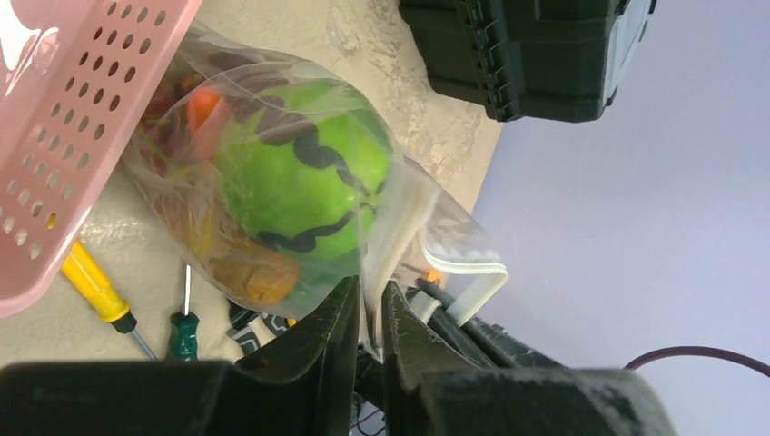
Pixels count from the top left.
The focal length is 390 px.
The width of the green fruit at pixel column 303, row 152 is 7.1 cm.
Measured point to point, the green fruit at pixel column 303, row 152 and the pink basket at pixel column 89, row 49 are 14.4 cm apart.
